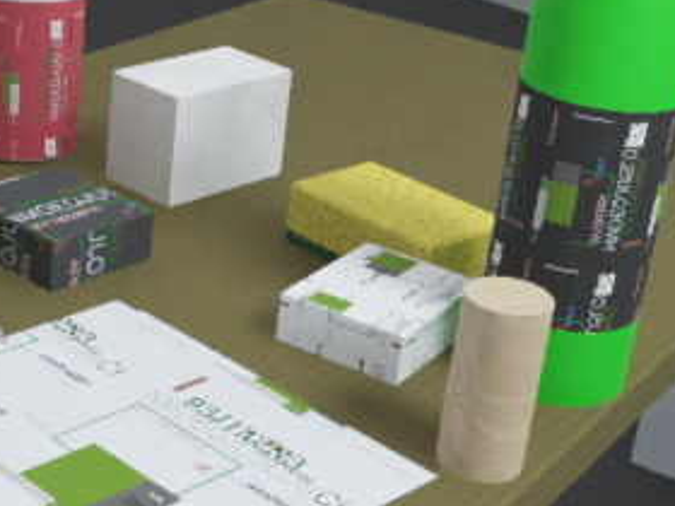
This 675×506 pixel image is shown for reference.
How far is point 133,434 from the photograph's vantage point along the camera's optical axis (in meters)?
0.710

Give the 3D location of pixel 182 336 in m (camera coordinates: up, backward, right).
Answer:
(-0.042, -0.803, -0.078)

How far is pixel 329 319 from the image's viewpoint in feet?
2.596

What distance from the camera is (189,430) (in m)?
0.720

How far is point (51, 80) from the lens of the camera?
3.175 feet

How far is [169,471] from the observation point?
687 millimetres

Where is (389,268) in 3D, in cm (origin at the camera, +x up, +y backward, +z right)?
(-0.8, -84.3, 2.6)

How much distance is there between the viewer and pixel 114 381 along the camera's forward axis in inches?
29.58

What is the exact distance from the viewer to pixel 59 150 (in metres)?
0.992

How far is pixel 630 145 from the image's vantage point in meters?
0.734

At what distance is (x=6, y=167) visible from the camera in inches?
38.57

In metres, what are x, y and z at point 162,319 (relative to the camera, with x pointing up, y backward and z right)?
(-0.034, -0.818, -0.089)
